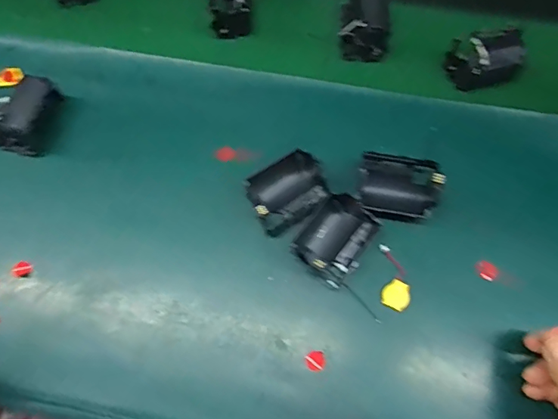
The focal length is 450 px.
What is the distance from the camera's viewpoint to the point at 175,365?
38.2cm

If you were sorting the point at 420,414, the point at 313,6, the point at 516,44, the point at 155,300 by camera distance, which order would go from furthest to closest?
the point at 313,6
the point at 516,44
the point at 155,300
the point at 420,414

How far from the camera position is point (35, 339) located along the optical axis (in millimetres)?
393

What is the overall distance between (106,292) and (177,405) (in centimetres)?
11.9

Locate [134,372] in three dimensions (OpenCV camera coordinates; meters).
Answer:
(-0.121, 0.137, 0.381)

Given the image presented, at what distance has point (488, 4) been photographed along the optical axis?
57.9cm

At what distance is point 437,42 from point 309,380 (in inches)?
14.84

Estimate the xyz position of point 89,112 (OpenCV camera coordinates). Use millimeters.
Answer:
(-195, -100, 468)

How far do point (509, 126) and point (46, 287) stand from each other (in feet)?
1.526

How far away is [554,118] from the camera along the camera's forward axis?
1.496ft

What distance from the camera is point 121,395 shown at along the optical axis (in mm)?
374

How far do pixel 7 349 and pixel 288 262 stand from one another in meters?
0.252

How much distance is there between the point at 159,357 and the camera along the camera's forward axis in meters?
0.385

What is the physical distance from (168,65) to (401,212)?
0.919 feet

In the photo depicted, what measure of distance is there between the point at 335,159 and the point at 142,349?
0.248 meters

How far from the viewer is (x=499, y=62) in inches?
17.96

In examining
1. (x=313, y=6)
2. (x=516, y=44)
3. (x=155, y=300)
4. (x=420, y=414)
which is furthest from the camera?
(x=313, y=6)

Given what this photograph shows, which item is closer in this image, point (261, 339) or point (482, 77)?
point (261, 339)

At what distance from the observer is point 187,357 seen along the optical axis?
38.4 centimetres

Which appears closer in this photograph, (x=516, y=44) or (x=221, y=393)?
(x=221, y=393)

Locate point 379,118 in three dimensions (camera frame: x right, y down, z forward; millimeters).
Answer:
(102, -92, 461)

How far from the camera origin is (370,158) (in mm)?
425

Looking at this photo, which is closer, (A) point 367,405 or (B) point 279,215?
(A) point 367,405
